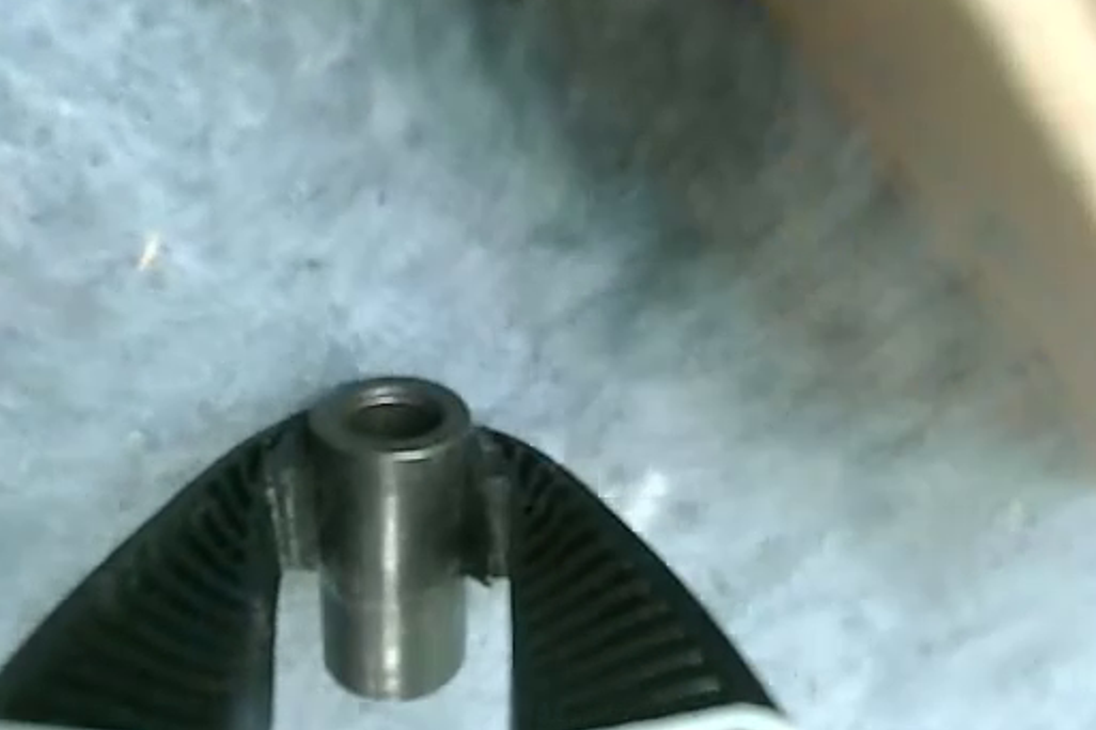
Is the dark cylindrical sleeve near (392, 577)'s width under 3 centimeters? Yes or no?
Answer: Yes
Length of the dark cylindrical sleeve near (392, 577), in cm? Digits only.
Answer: 3.5
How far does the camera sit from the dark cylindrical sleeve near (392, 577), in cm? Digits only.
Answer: 10.4
